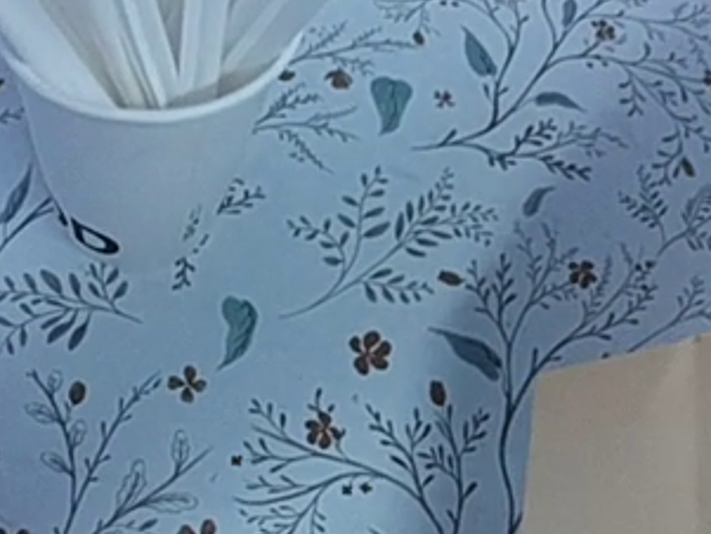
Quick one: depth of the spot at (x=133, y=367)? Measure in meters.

0.272 m.

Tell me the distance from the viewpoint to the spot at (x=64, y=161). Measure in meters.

0.220 m.

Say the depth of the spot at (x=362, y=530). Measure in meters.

0.266 m.

